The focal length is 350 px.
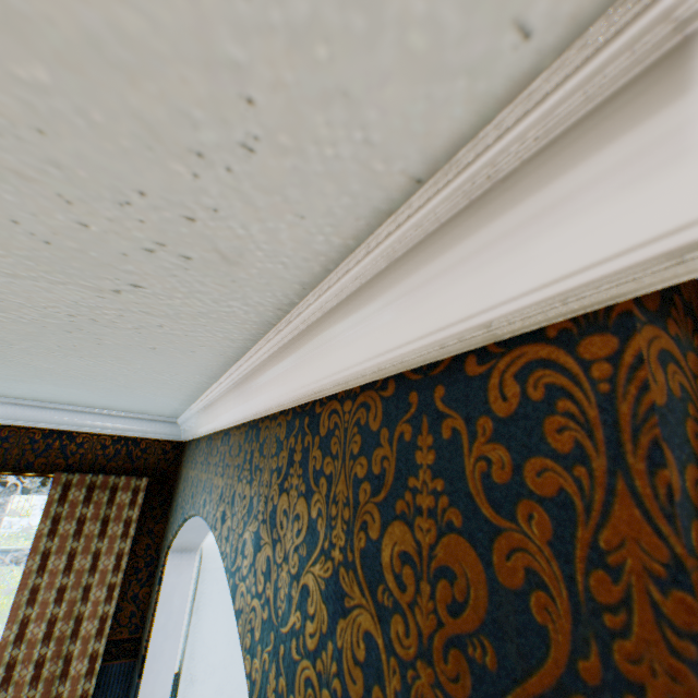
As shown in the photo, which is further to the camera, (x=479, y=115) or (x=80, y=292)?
(x=80, y=292)

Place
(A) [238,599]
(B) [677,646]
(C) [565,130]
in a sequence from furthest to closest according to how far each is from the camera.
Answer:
(A) [238,599] > (C) [565,130] > (B) [677,646]

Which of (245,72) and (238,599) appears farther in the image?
(238,599)

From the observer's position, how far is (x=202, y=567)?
3.28 metres

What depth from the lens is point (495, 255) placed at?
0.45 m

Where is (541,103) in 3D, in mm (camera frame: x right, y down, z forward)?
(194, -248, 353)

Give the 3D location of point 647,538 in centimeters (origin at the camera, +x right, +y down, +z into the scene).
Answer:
(26, 16, 30)

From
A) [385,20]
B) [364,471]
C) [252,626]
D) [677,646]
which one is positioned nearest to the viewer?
[677,646]

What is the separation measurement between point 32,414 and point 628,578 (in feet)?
13.8

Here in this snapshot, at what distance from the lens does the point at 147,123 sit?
44cm

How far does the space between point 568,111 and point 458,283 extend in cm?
22

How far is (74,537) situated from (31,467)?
2.39 ft

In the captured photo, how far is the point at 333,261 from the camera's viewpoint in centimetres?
71

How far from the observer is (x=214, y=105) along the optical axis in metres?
0.41

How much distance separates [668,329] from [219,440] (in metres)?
2.10

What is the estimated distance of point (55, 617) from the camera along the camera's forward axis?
2.84 metres

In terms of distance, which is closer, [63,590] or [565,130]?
[565,130]

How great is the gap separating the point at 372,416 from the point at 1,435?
12.8 feet

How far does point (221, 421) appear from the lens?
1.91 metres

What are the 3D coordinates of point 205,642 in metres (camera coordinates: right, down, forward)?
(-1.29, 2.65, 3.15)

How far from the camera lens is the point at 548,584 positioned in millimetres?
360

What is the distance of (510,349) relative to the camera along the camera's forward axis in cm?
46

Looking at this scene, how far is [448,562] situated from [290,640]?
57 centimetres
